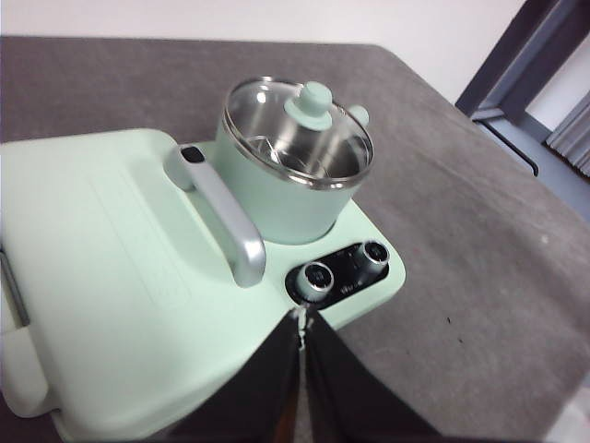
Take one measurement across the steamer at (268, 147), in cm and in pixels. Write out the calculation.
Physical size ~ 14.1 cm
Endpoints: (221, 120), (352, 195)
Size in pixels = sqrt((352 - 221)**2 + (195 - 120)**2) = 151 px
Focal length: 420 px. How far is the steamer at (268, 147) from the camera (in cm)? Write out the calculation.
Distance from the camera = focal length * physical size / size in pixels = 420 * 14.1 / 151 = 39.2 cm
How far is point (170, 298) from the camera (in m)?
0.305
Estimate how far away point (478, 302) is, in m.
0.560
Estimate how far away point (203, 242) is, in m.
0.349
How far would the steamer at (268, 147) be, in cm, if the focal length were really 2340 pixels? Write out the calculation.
Distance from the camera = focal length * physical size / size in pixels = 2340 * 14.1 / 151 = 218.5 cm
